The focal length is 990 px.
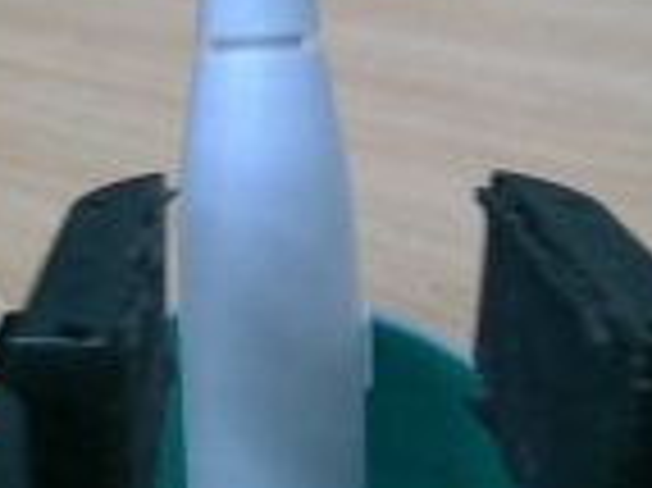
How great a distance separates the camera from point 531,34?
376 mm

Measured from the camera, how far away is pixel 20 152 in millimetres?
348

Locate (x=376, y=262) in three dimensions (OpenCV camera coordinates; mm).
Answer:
(14, 5, 295)

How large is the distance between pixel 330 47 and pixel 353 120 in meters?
0.050

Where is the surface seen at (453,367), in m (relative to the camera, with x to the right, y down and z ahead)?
(0.021, 0.020, 0.166)

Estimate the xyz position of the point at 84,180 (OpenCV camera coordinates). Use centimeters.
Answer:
(-8.3, -2.2, 33.4)

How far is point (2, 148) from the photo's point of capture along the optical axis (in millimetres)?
353

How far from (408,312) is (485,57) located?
0.130 m

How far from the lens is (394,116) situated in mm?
346

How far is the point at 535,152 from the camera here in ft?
1.063

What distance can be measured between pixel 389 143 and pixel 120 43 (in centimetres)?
13.2

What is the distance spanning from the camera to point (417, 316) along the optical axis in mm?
278

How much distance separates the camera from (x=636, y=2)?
384 millimetres

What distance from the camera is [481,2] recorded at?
15.60 inches

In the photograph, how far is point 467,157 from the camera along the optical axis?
32.6 cm
